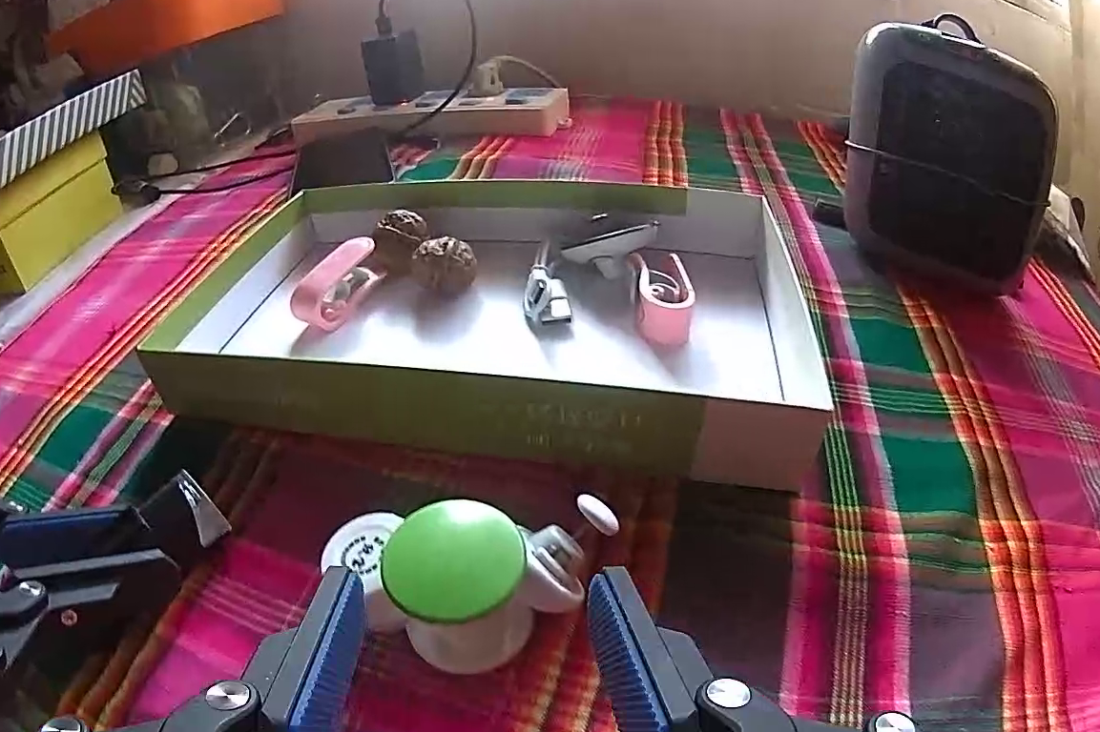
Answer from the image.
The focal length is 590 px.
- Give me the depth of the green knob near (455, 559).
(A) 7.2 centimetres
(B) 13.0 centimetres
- B
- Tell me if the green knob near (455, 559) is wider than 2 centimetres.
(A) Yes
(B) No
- A
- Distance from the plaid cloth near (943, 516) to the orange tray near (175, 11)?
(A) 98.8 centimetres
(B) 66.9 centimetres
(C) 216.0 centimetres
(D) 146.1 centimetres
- B
